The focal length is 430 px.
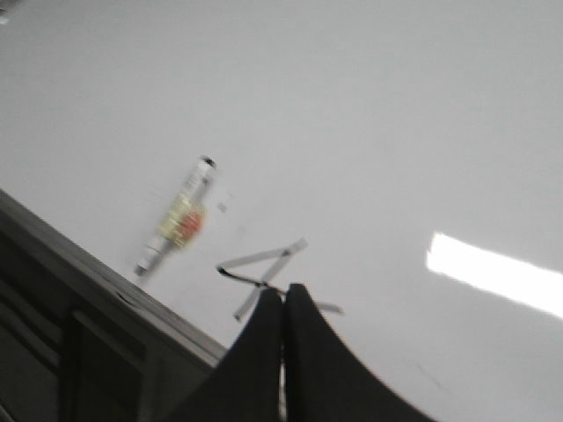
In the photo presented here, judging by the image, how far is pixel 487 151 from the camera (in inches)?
14.68

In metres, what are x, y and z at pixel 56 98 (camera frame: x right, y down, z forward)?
(-0.309, -0.139, 0.587)

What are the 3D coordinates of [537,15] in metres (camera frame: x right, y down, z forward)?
(0.258, -0.191, 0.445)

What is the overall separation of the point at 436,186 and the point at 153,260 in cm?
26.0

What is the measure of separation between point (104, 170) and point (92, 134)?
68 mm

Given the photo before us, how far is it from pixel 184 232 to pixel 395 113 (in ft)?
0.768

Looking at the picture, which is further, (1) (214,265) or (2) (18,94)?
(2) (18,94)

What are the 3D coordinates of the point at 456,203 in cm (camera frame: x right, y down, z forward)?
(14.0, 0.1, 35.4)

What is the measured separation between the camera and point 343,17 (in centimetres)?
52.8

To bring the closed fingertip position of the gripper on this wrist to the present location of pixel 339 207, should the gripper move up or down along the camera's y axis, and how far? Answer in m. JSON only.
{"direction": "up", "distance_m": 0.027}

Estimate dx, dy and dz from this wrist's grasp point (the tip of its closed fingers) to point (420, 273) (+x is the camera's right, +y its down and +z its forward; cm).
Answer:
(10.3, 2.3, 21.2)

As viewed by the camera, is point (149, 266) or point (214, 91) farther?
point (214, 91)

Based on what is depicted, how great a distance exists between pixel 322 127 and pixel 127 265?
0.231 meters

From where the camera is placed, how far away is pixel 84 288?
43.3 cm

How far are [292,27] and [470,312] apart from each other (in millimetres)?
398

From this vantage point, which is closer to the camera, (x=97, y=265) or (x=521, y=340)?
(x=521, y=340)

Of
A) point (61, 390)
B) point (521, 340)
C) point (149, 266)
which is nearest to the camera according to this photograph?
point (521, 340)

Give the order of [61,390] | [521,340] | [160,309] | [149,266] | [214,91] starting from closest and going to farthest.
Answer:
[521,340], [160,309], [149,266], [214,91], [61,390]

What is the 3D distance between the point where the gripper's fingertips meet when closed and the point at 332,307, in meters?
0.223

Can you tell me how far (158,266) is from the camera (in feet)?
1.284

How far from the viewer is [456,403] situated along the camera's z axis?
0.910ft

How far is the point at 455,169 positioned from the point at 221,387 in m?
0.345

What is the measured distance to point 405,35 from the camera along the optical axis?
18.88 inches

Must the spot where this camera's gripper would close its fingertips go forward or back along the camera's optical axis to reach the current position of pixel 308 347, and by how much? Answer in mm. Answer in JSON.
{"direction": "back", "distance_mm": 35}

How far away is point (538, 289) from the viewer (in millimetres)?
303

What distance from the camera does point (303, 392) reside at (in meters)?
0.069

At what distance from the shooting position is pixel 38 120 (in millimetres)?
571
